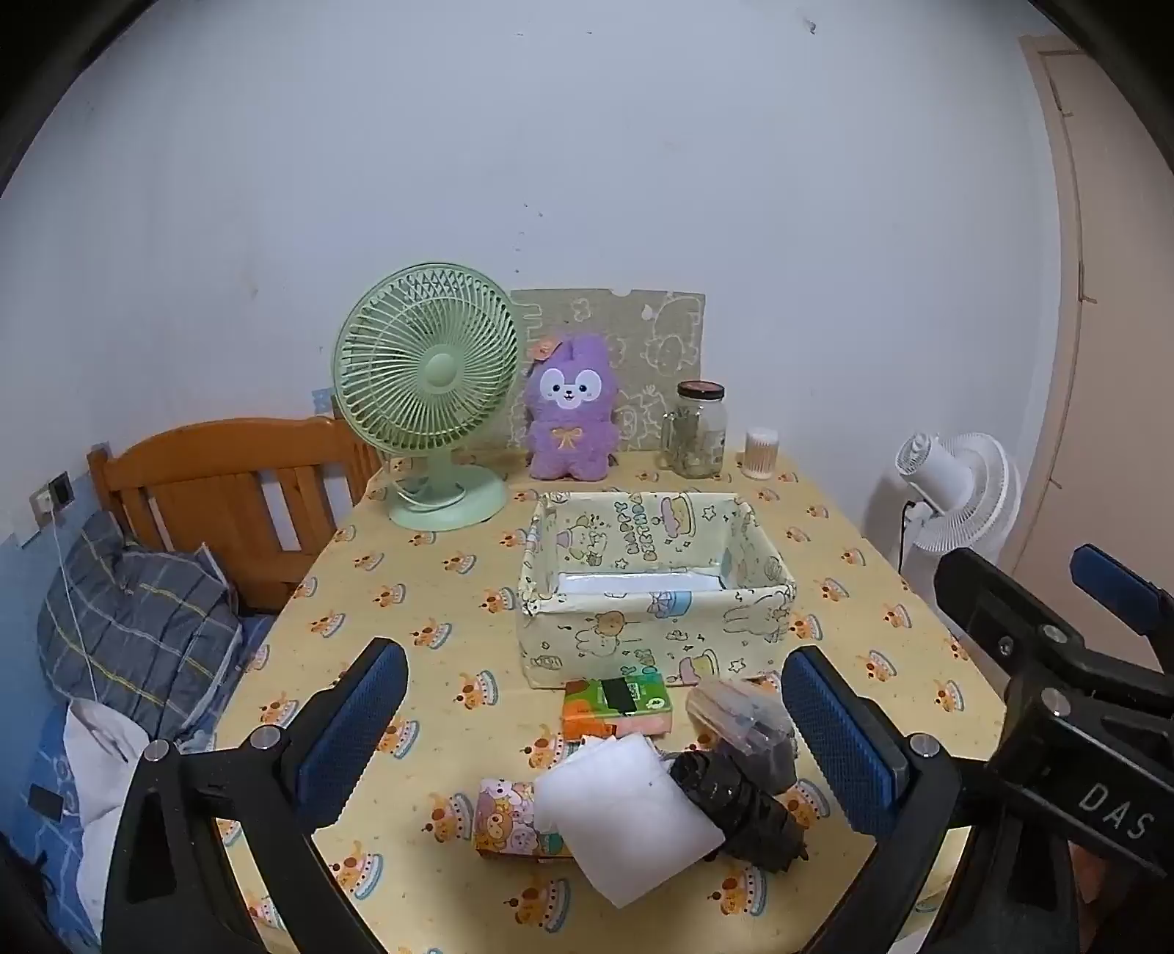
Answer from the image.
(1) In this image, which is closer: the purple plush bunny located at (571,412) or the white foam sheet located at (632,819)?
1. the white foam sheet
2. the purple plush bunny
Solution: 1
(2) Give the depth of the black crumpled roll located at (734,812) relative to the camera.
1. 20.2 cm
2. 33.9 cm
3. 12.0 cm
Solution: 1
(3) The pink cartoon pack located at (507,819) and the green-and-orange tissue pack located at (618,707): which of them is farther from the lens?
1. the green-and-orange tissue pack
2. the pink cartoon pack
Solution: 1
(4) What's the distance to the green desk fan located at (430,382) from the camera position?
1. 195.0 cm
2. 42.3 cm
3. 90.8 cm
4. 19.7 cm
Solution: 2
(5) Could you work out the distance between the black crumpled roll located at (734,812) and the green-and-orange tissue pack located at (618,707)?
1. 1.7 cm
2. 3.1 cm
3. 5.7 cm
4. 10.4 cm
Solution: 4
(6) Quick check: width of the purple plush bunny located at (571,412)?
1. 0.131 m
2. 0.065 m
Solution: 1
